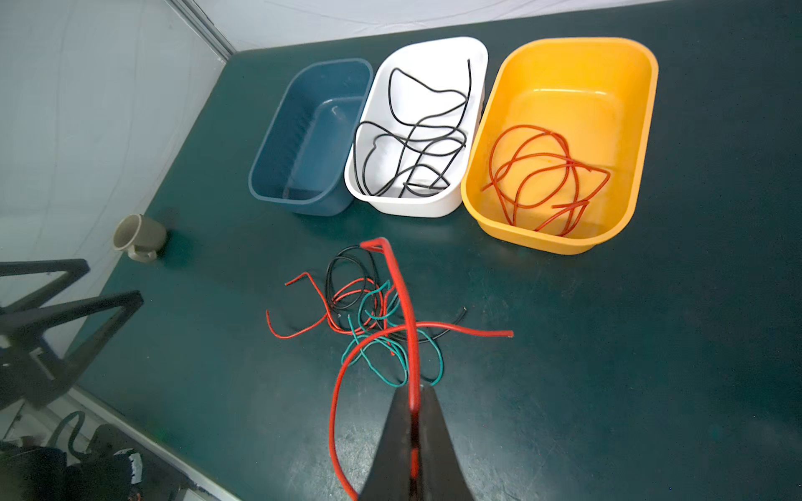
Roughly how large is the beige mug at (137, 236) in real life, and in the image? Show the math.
Actual size ~ 8.3 cm
Endpoints: (117, 226), (160, 248)
Apparent size = sqrt((160 - 117)**2 + (248 - 226)**2) = 48 px
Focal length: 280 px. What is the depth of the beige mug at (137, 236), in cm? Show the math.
Depth = focal length * actual size / apparent size = 280 * 8.3 / 48 = 48.4 cm
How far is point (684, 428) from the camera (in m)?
0.241
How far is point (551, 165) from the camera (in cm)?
35.5
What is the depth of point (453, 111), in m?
0.428
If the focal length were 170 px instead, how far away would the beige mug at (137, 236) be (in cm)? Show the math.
Depth = focal length * actual size / apparent size = 170 * 8.3 / 48 = 29.4 cm
